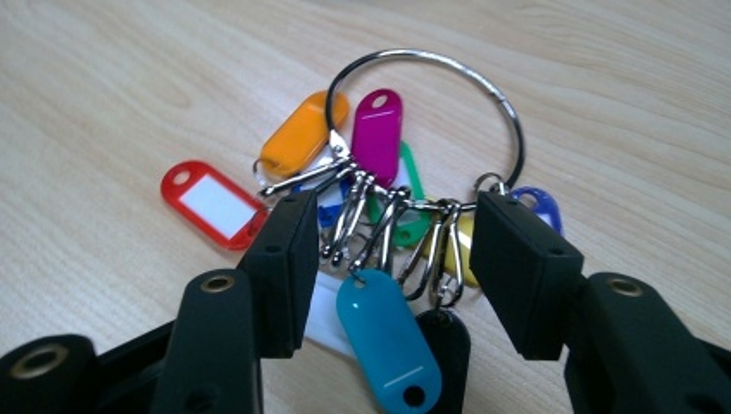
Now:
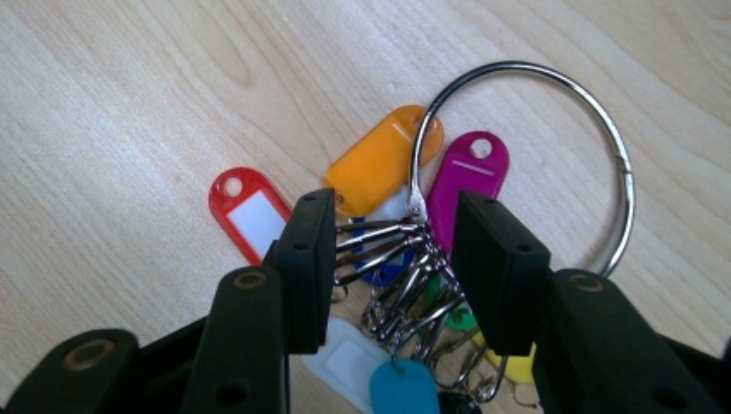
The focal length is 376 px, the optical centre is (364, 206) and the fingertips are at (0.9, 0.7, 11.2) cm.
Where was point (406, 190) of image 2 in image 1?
[328, 143]
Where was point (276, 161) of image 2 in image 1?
[217, 153]
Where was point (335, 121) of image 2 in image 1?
[262, 116]
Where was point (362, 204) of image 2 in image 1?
[295, 162]
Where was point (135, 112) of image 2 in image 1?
[93, 142]
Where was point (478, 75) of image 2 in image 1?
[363, 62]
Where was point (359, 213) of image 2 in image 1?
[293, 168]
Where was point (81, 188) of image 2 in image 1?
[41, 209]
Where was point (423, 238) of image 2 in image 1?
[350, 169]
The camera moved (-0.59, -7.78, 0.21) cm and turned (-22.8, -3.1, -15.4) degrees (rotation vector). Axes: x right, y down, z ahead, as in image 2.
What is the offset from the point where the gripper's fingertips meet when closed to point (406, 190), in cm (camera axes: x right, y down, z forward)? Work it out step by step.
In image 1: (328, 143)
Lens distortion: small
Corrected for the turn = (328, 143) rotated by (22.8, 3.1, 15.4) degrees = (388, -36)
Parallax in y = -36 - 190 = -226 px
Pixels from centre = -36 - 206 = -242 px
Depth = (focal length × move down - pixels from centre × move ahead) / parallax = (376 × (-7.78) - (-242) × 0.21) / (-226) = (-2925.28 - (-50.82)) / (-226) = -2874.46 / (-226) = 12.7 cm
Right of the camera = (x - centre x) × depth / focal length = (406 - 364) × 12.7 / 376 = 1.4 cm
Down from the camera = (y - centre y) × depth / focal length = (190 - 206) × 12.7 / 376 = -0.5 cm
Offset = (right, down, depth) - fingertips = (1.4, -0.5, 12.7) - (0.9, 0.7, 11.2) = (0.5, -1.2, 1.5) cm
Between the fingers? no
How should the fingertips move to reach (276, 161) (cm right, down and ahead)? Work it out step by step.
In image 1: (217, 153)
Lens distortion: small
Corrected for the turn = (217, 153) rotated by (22.8, 3.1, 15.4) degrees = (261, -57)
Parallax in y = -57 - 161 = -218 px
Pixels from centre = -57 - 206 = -263 px
Depth = (focal length × move down - pixels from centre × move ahead) / parallax = (376 × (-7.78) - (-263) × 0.21) / (-218) = (-2925.28 - (-55.23)) / (-218) = -2870.05 / (-218) = 13.2 cm
Right of the camera = (x - centre x) × depth / focal length = (276 - 364) × 13.2 / 376 = -3.1 cm
Down from the camera = (y - centre y) × depth / focal length = (161 - 206) × 13.2 / 376 = -1.6 cm
Offset = (right, down, depth) - fingertips = (-3.1, -1.6, 13.2) - (0.9, 0.7, 11.2) = (-4.0, -2.3, 2.0) cm
Between the fingers? no
